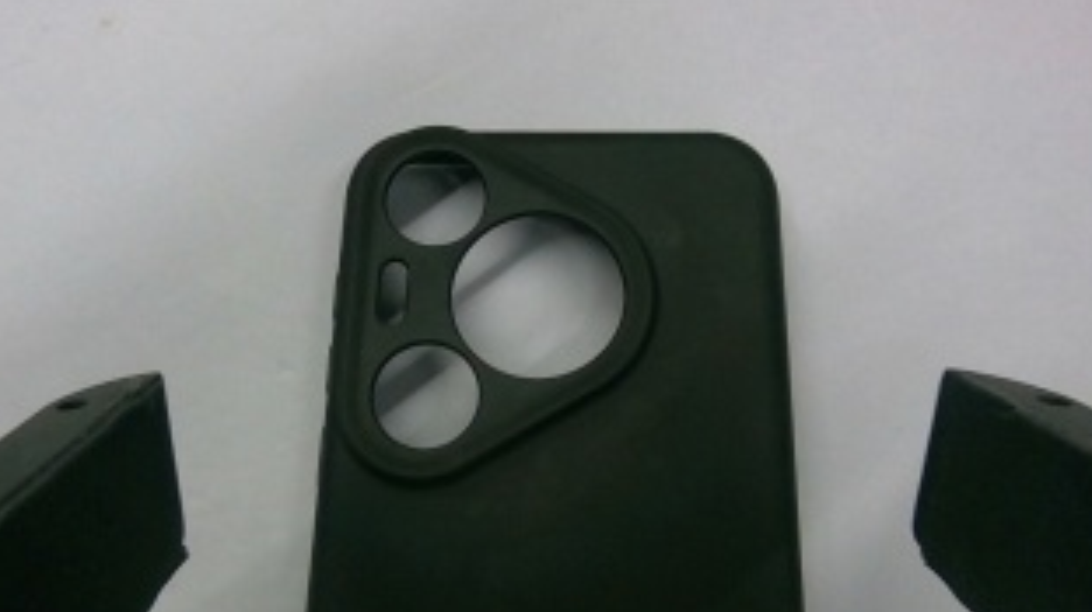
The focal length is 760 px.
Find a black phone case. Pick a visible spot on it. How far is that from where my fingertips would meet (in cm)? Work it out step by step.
Where the fingertips would meet: at (555, 386), depth ~ 11.2 cm
Black phone case: at (554, 610), depth ~ 12.2 cm
Ahead = object depth - fingertip depth = 12.2 - 11.2 = 1.0 cm
Right of the fingertips ~ 0.1 cm
Down from the fingertips ~ 3.7 cm
Straight-line distance = sqrt(ahead**2 + right**2 + down**2) = sqrt(1.0**2 + 0.1**2 + 3.7**2) = 3.8 cm
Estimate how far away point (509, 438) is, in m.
0.13
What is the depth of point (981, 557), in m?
0.08
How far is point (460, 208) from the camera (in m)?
0.15
